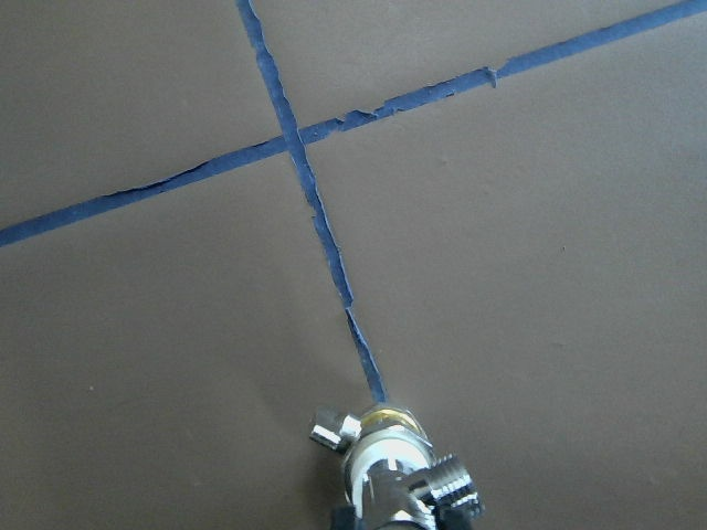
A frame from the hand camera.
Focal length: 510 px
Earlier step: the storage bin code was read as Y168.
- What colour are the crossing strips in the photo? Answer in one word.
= Blue
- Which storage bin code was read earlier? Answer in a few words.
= Bin code Y168
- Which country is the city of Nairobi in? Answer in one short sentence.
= Nairobi is in Kenya.
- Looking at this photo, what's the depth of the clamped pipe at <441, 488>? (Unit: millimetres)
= 157
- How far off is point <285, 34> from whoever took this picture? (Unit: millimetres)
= 312
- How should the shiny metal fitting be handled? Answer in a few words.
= Grip firmly, avoid scratching the threads
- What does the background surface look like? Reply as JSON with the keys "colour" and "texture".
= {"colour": "greyish brown", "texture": "mostly smooth with small specks"}
